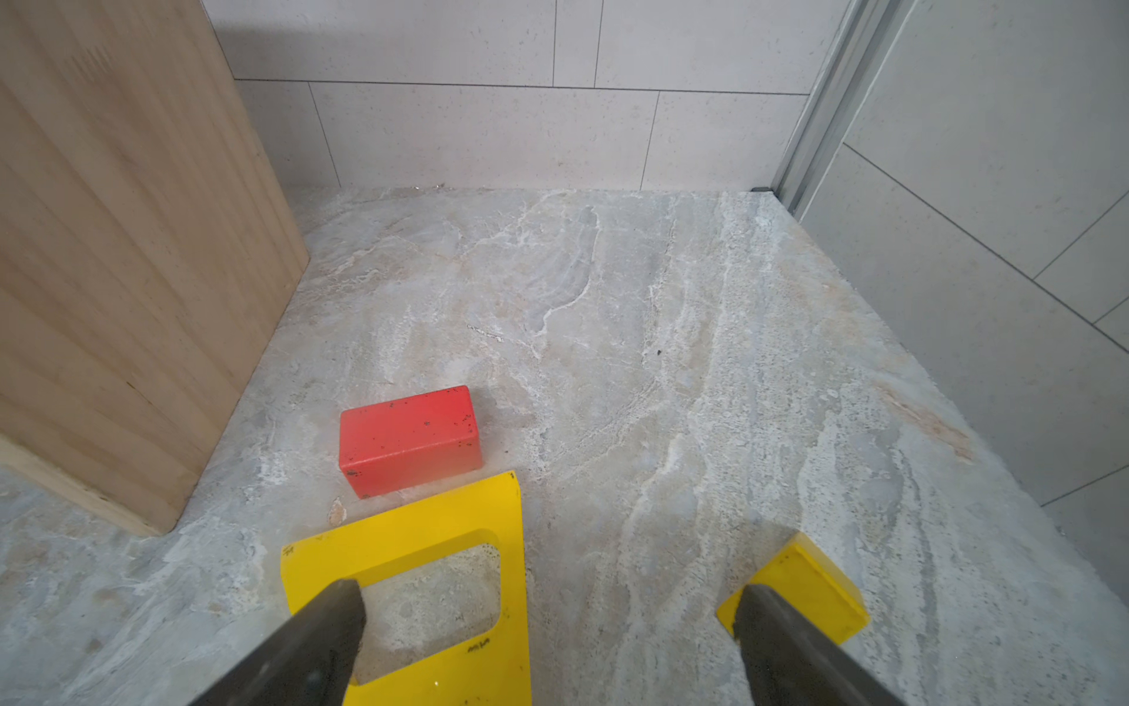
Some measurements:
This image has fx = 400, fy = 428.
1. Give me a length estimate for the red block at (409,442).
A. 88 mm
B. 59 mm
B
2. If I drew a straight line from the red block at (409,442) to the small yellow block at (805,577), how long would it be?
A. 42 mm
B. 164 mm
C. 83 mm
B
